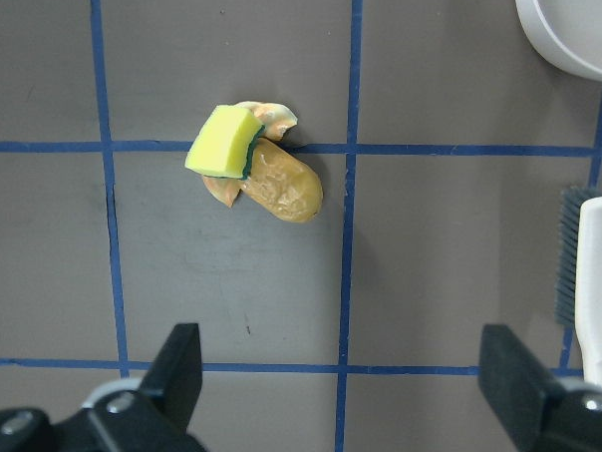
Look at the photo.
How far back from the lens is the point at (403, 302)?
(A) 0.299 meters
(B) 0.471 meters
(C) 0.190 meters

B

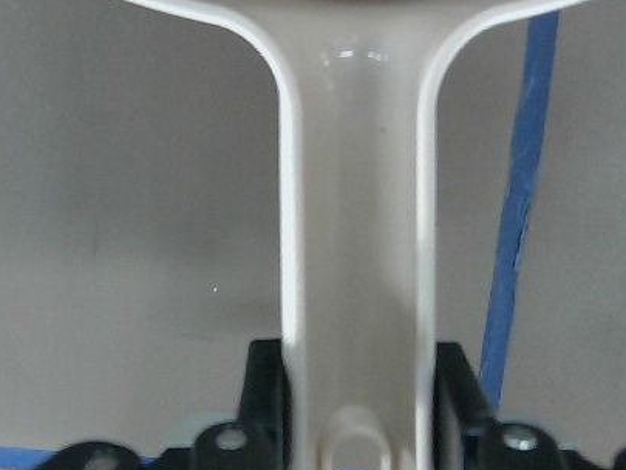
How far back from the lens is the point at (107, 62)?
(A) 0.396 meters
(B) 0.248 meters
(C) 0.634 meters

B

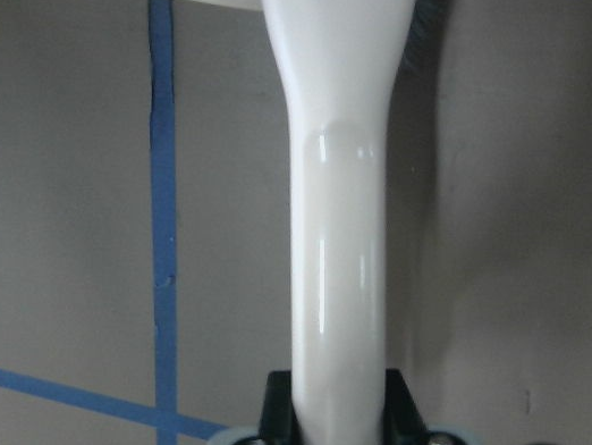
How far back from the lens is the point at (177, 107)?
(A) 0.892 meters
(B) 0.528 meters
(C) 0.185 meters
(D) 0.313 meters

C

